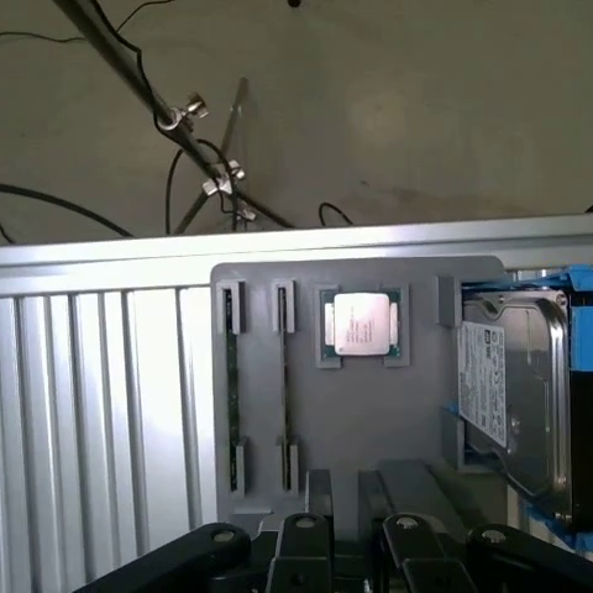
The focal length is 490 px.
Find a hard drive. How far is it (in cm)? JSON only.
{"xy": [534, 413], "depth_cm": 21.6}
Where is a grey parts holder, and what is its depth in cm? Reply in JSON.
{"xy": [295, 413], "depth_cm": 34.4}
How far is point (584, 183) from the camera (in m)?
1.21
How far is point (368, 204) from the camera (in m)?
1.21
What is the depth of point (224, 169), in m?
0.82
